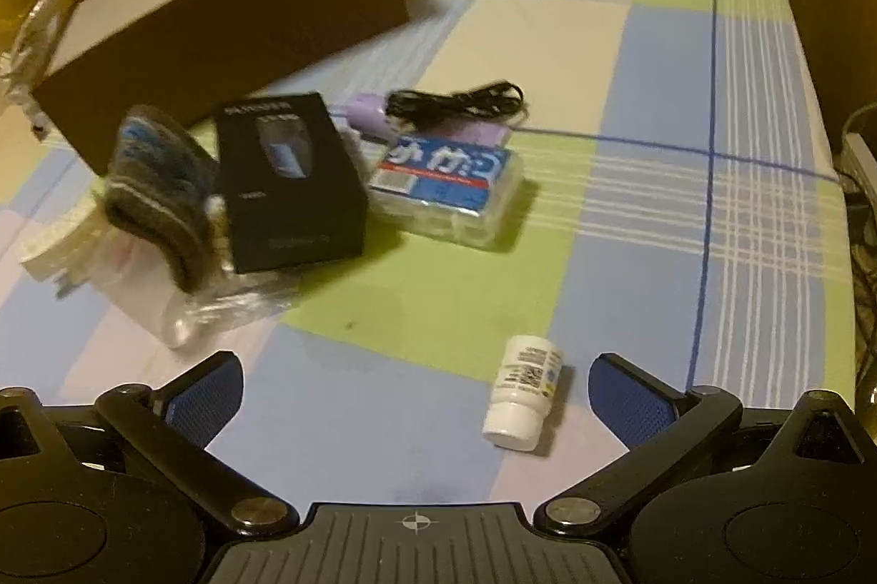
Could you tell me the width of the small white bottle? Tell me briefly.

Maybe 2.6 cm.

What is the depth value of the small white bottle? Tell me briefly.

It's about 22.4 cm away.

